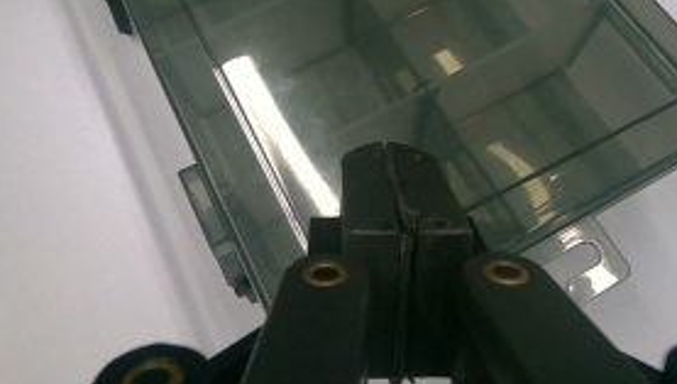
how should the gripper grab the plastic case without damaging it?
Grip it gently by an edge, since thin rigid plastic can crack if squeezed hard.
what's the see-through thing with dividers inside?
It's a clear plastic compartment box, the kind used for sorting small parts.
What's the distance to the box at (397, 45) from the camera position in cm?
Around 19.7 cm.
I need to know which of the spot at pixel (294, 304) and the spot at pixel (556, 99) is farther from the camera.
The spot at pixel (556, 99).
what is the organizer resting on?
It's resting on a plain white surface.
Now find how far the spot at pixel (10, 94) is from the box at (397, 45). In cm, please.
Around 15.0 cm.
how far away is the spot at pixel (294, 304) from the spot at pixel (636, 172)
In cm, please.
Around 10.6 cm.
